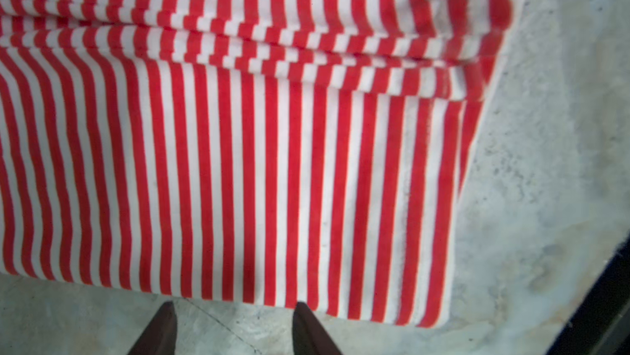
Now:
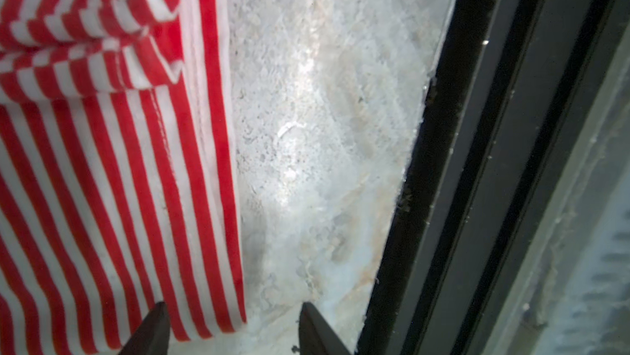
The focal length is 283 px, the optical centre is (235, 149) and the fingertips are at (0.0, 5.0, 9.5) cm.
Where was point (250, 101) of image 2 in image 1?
[503, 118]
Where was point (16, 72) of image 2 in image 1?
[330, 66]
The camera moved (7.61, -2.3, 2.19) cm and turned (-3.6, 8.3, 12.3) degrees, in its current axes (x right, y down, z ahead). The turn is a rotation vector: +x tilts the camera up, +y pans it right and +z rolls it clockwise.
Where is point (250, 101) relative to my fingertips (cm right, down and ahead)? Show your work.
Same point in image 1: (503, 118)
Lens distortion: small
Without the rotation = (503, 118) rotated by (3.6, -8.3, -12.3) degrees = (425, 57)
Shift in x = 425 - 250 = 175 px
Pixels from centre = 425 - 235 = 190 px
Depth = (focal length * move right - pixels from centre * move ahead) / shift = (283 * 7.61 - 190 * 2.19) / 175 = (2153.63 - 416.1) / 175 = 1737.53 / 175 = 9.9 cm
Right of the camera = (x - centre x) * depth / focal length = (250 - 235) * 9.9 / 283 = 0.5 cm
Down from the camera = (y - centre y) * depth / focal length = (101 - 149) * 9.9 / 283 = -1.7 cm
Offset = (right, down, depth) - fingertips = (0.5, -1.7, 9.9) - (0.0, 5.0, 9.5) = (0.5, -6.7, 0.4) cm
Would closing now pinch that exact spot? no
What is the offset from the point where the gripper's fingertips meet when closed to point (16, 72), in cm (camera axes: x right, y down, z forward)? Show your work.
Same point in image 1: (330, 66)
Lens distortion: small
Without the rotation = (330, 66) rotated by (3.6, -8.3, -12.3) degrees = (267, 35)
Shift in x = 267 - 16 = 251 px
Pixels from centre = 267 - 235 = 32 px
Depth = (focal length * move right - pixels from centre * move ahead) / shift = (283 * 7.61 - 32 * 2.19) / 251 = (2153.63 - 70.08) / 251 = 2083.55 / 251 = 8.3 cm
Right of the camera ~ -6.4 cm
Down from the camera ~ -2.1 cm
Offset = (right, down, depth) - fingertips = (-6.4, -2.1, 8.3) - (0.0, 5.0, 9.5) = (-6.4, -7.1, -1.2) cm
Would closing now pinch that exact spot? no
